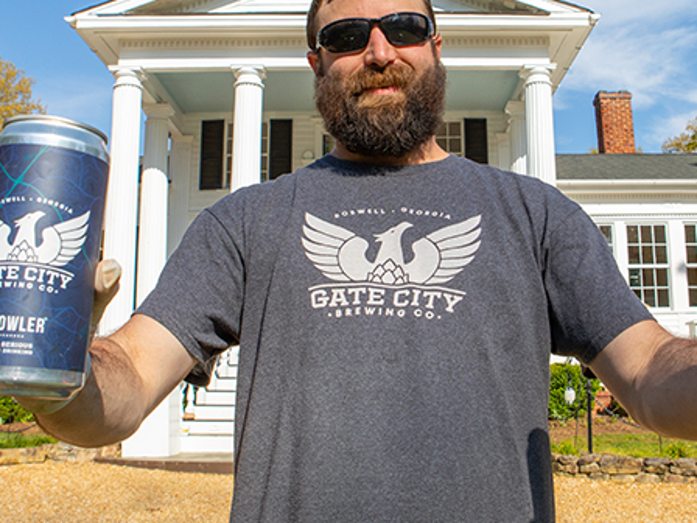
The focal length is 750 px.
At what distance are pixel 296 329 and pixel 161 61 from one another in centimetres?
1343

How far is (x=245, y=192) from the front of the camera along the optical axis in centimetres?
204

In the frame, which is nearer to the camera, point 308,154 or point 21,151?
point 21,151

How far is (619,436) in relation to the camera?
498 inches

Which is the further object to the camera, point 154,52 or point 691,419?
point 154,52

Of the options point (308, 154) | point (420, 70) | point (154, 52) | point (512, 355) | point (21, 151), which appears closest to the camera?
point (21, 151)

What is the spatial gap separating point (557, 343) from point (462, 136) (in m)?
15.6

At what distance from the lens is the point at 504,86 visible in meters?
15.7

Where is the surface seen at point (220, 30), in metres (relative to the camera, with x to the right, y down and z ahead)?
(-2.36, -4.27, 13.85)

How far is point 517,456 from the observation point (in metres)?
1.64

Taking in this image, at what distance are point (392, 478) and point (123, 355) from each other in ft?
2.09

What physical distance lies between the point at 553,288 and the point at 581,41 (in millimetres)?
13595

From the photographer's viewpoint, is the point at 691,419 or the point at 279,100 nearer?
the point at 691,419

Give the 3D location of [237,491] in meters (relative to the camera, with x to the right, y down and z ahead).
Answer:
(-0.24, 0.49, 1.69)

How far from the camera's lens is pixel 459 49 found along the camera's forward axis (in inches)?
548

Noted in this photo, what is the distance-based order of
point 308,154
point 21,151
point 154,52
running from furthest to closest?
point 308,154 → point 154,52 → point 21,151

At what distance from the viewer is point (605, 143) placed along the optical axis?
23.5 m

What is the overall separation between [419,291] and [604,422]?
13.4 metres

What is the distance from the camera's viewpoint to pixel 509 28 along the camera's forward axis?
13.6m

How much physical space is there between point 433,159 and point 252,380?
778 millimetres

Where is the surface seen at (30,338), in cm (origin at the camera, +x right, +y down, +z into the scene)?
(-55, 13, 137)

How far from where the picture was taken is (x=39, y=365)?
54.5 inches

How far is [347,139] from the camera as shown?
6.50ft
